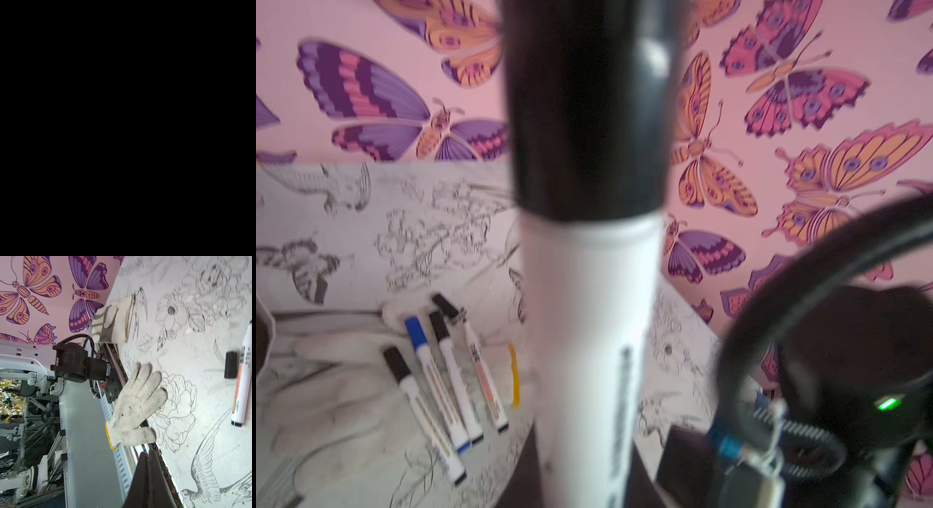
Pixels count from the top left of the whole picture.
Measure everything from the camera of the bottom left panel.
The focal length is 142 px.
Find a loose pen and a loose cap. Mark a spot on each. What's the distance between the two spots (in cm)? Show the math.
Loose pen: pixel (243, 373), depth ≈ 17.6 cm
Loose cap: pixel (230, 364), depth ≈ 18.9 cm
Gap across the image ≈ 1.4 cm
Depth gap = 18.9 - 17.6 = 1.3 cm
Distance = sqrt(gap across the image^2 + depth gap^2) = sqrt(1.4^2 + 1.3^2) = 1.9 cm
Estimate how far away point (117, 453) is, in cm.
36.7
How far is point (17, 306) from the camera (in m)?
0.508
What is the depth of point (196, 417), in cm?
22.7
